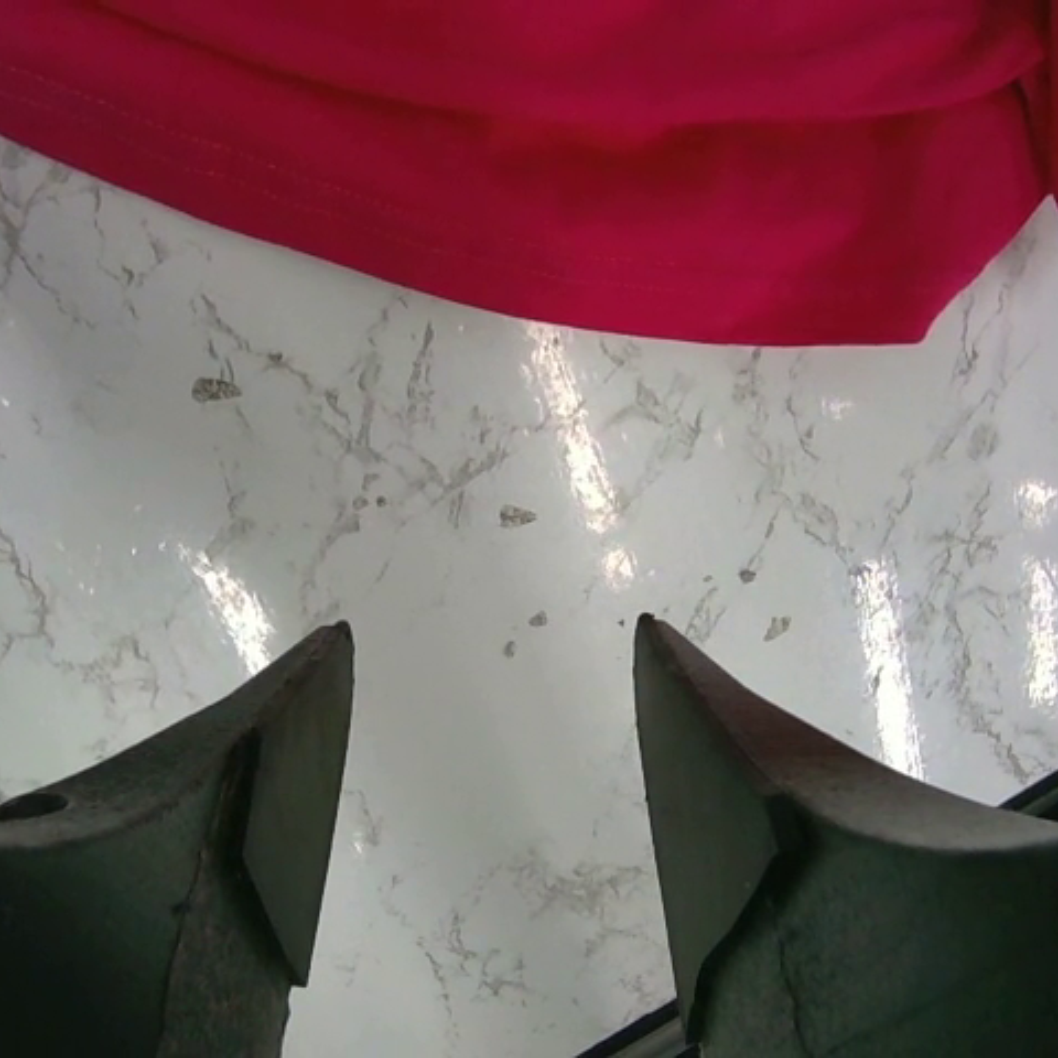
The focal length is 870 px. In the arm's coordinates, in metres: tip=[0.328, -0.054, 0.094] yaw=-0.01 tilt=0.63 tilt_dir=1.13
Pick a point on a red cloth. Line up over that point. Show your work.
Red cloth: at (715, 170)
Spot straight below the gripper: (397, 507)
Gap right in the picture ≈ 0.078 m
Gap up in the picture ≈ 0.082 m
Picture right, in the arm's axes = (cos(yaw), sin(yaw)) = (cos(-0.01), sin(-0.01)) = (1.000, -0.010)
Picture up, in the arm's axes = (-sin(yaw), cos(yaw)) = (0.010, 1.000)
Move = gap right * picture right + gap up * picture up = 0.078 * (1.000, -0.010) + 0.082 * (0.010, 1.000) = (0.079, 0.081) m
Goal = tip + move = (0.328, -0.054) + (0.079, 0.081) = (0.407, 0.027) m
Distance to move = sqrt(0.079^2 + 0.081^2) = 0.113 m
Lined up already (within 0.02 m)? 0.113 >= 0.02, so no
